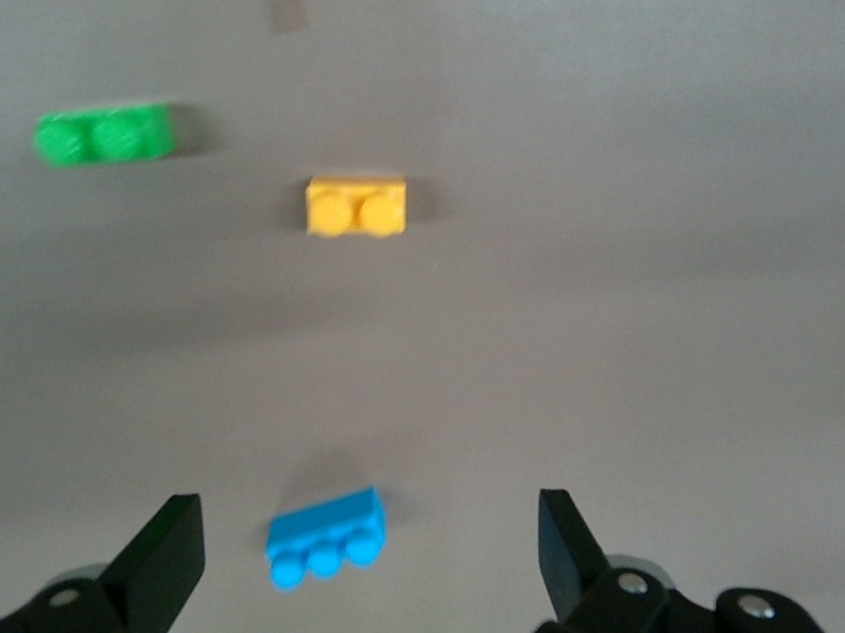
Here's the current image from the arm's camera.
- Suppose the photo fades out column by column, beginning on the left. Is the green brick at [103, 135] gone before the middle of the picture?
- Yes
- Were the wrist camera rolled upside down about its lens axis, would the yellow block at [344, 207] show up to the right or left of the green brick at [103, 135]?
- Left
